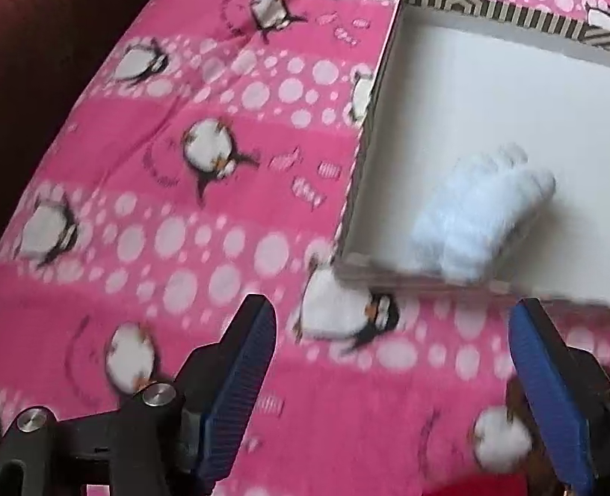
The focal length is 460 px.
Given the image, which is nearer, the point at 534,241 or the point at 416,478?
the point at 416,478

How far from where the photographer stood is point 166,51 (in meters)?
0.32

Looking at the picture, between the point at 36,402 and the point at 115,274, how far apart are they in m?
0.09

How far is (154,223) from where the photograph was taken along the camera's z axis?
0.26 meters

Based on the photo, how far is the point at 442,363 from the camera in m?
0.22

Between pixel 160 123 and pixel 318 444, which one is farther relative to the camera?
pixel 160 123

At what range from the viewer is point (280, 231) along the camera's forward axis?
0.26 m

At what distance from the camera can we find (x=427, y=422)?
206mm

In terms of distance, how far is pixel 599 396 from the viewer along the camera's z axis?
7.1cm

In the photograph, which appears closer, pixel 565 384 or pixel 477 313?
pixel 565 384

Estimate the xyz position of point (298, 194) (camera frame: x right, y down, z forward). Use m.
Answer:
(-0.004, -0.031, 0.267)

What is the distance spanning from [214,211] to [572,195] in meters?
0.22

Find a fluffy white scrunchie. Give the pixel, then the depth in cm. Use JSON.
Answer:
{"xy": [483, 213], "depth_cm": 20.1}

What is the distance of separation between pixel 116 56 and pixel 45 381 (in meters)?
0.24

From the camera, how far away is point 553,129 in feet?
0.89

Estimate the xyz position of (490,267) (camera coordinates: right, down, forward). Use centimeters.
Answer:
(8.6, 1.0, 20.2)

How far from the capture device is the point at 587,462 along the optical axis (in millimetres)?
61

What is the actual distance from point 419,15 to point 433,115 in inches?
3.83
